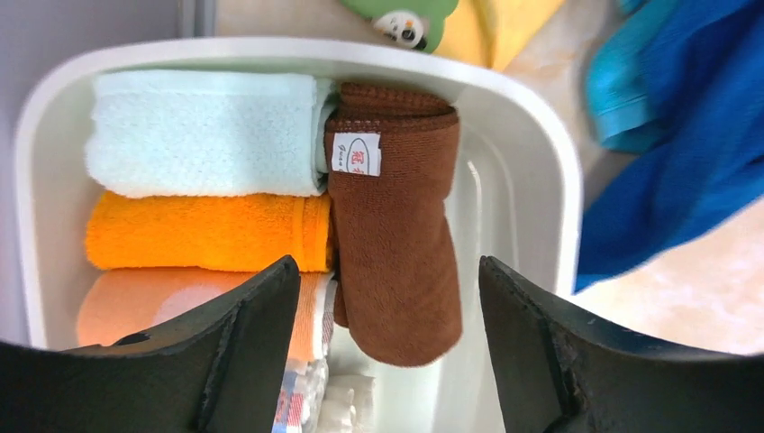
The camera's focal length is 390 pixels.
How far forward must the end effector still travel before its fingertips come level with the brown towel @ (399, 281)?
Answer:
28 mm
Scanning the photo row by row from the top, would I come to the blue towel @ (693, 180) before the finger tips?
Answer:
yes
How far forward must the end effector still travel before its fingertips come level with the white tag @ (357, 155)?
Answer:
61 mm
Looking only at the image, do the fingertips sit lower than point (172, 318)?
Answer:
no
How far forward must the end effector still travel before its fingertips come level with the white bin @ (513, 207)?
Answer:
69 mm
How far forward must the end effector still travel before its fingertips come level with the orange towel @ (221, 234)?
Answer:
48 mm
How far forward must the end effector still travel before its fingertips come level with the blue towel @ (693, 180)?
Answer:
59 mm
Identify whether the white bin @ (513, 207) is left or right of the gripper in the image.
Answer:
right
